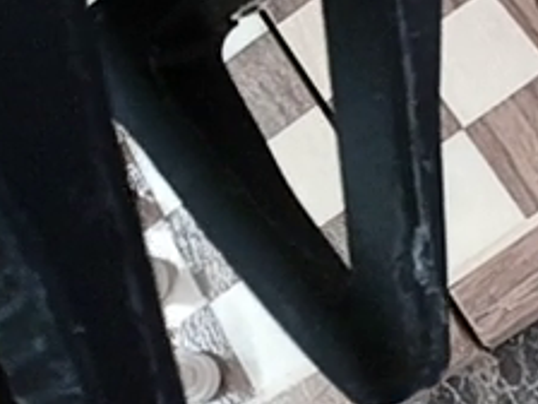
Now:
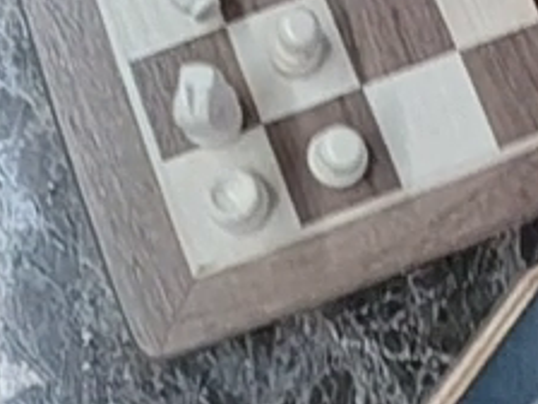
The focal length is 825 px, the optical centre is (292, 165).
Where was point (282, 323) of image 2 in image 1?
out of view
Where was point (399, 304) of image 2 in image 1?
out of view
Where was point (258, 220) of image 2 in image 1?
out of view
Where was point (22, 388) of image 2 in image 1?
out of view
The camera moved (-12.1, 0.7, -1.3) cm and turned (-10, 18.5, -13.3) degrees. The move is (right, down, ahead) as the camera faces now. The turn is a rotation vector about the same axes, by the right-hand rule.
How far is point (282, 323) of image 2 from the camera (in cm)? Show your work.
In image 1: out of view, so can't triangulate
Depth by eye ≈ 24.9 cm
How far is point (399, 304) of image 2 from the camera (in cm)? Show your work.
In image 1: out of view, so can't triangulate
Depth by eye ≈ 25.0 cm
